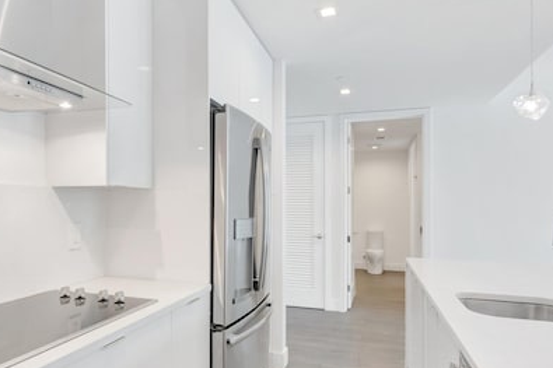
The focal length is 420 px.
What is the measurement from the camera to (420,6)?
2.59 metres

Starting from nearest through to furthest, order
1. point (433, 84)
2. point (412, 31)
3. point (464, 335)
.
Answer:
point (464, 335)
point (412, 31)
point (433, 84)

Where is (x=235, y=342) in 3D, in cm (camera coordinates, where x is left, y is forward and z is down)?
(21, 205, 79)

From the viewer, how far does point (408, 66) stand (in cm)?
369

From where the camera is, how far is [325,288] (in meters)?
5.15

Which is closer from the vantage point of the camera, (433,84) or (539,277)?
(539,277)

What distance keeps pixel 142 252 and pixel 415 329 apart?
1.73m

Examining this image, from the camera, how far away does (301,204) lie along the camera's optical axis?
5.19 m

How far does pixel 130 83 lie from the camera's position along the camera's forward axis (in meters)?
1.90

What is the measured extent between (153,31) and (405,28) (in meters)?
1.67

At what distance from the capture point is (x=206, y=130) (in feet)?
6.65

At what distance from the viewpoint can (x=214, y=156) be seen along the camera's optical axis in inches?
80.1

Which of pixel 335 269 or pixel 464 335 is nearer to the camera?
pixel 464 335

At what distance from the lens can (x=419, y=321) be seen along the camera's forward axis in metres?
2.44

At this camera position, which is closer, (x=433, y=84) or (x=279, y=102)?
(x=279, y=102)

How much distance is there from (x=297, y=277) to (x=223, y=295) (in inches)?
132

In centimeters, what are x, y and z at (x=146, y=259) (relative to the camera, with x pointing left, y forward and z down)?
(68, 209, 40)

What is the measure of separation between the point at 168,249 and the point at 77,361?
3.14 ft

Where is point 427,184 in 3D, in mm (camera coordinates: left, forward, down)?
(-1786, 5295, 13)

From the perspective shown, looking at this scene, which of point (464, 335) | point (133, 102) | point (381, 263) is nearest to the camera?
point (464, 335)

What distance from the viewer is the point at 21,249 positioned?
65.9 inches

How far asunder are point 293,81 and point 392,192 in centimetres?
545

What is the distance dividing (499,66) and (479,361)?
11.0 feet
